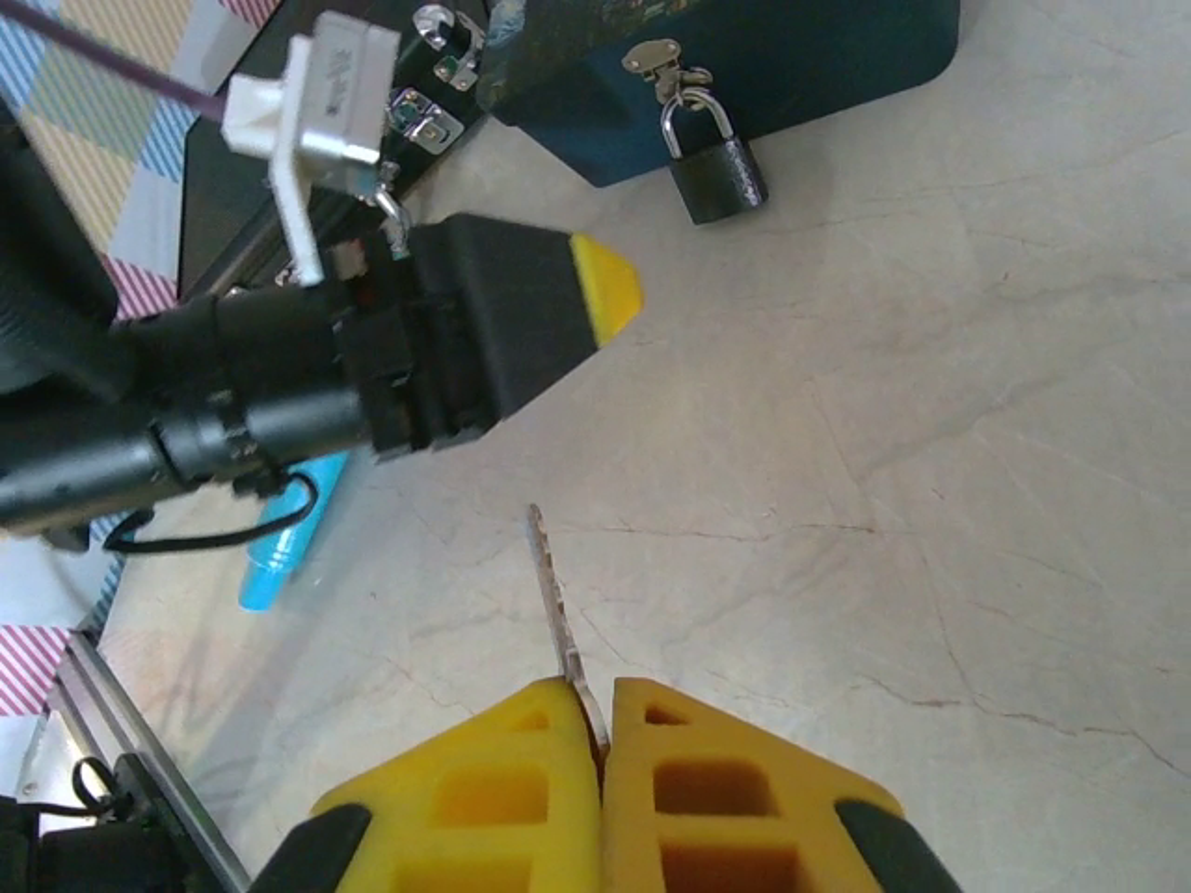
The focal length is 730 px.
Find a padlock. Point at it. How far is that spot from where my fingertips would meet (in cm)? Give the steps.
Where the fingertips would meet: at (598, 724), depth ≈ 9.3 cm
Padlock: at (721, 181), depth ≈ 28.2 cm
Forward = object depth − fingertip depth = 28.2 − 9.3 = 18.9 cm
Right of the fingertips ≈ 5.0 cm
Down from the fingertips ≈ -13.9 cm
Distance = √(forward² + right² + down²) = √(18.9² + 5.0² + (-13.9)²) = 24.0 cm
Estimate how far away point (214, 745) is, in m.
0.470
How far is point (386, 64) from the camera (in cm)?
22.0
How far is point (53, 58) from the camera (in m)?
0.610
